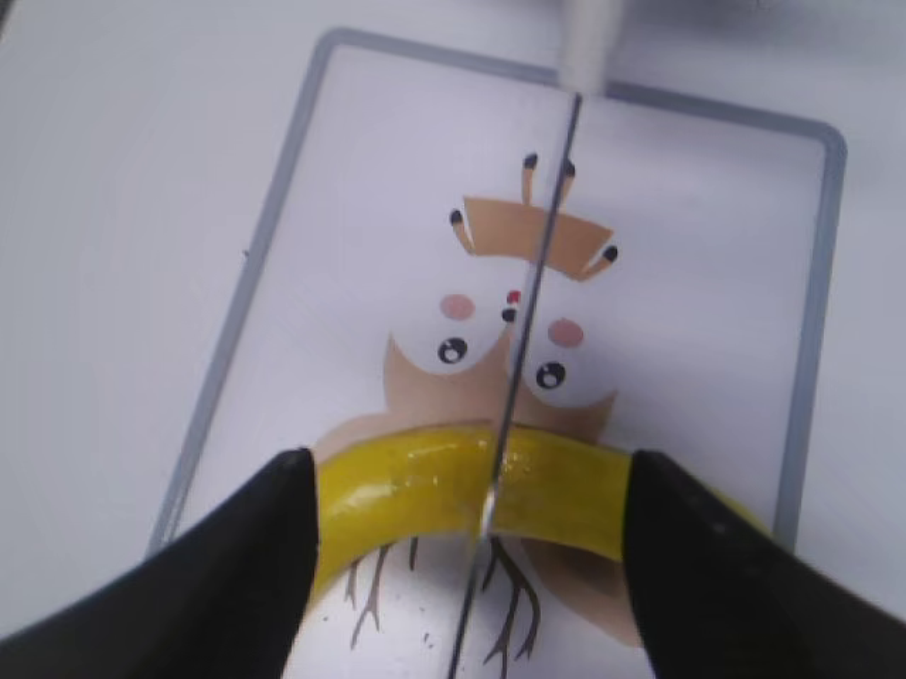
To stop the banana at (398, 487) from being pushed sideways into the blade at (535, 272), which side of the banana at (398, 487) should a stopper go on, left or right, as the camera sees it?
right
If this image were projected onto a thin translucent screen, which side of the banana at (398, 487) would the blade at (535, 272) seem to be on, left or right, to someone standing beside the projector?
right
